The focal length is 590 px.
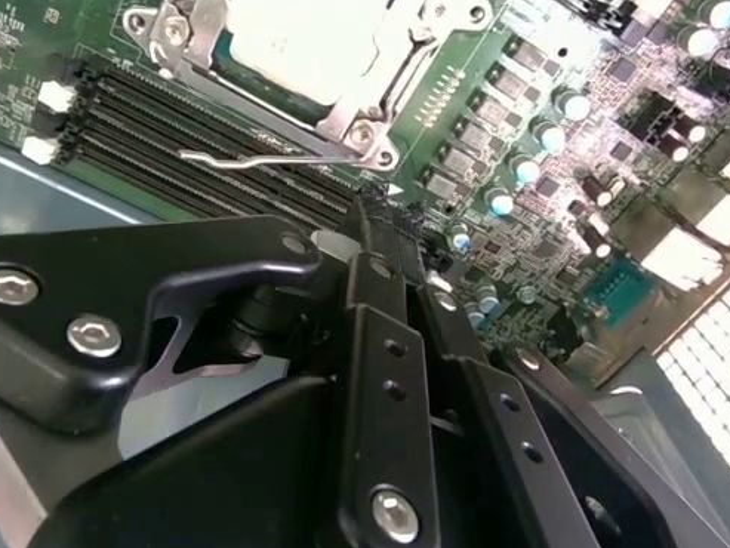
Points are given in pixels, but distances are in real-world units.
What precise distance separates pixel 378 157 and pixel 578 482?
140mm

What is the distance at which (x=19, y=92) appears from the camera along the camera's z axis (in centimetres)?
19.4

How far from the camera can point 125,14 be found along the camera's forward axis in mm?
183

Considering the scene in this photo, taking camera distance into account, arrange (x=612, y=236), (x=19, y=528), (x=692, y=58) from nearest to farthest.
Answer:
(x=19, y=528) → (x=692, y=58) → (x=612, y=236)

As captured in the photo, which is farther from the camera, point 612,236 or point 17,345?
point 612,236

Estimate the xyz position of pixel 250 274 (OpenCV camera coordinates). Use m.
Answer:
(-0.020, 0.000, 0.100)

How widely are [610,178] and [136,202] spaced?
176mm

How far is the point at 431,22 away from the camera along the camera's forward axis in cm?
18.5

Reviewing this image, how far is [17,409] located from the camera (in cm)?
6.8

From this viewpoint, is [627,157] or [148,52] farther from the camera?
[627,157]

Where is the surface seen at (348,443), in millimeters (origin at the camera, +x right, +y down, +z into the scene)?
(-2, 20, 70)

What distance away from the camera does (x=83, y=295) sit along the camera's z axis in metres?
0.075

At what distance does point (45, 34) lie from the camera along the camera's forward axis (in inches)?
7.29

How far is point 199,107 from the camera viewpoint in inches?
7.85

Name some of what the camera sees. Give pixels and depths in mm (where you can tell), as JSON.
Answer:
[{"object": "silvery cpu cover", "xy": [190, 24], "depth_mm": 180}, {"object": "thin wire locking lever", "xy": [258, 157]}]

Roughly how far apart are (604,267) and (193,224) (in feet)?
0.612

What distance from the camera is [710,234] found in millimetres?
202

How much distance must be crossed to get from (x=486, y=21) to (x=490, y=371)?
5.20 inches
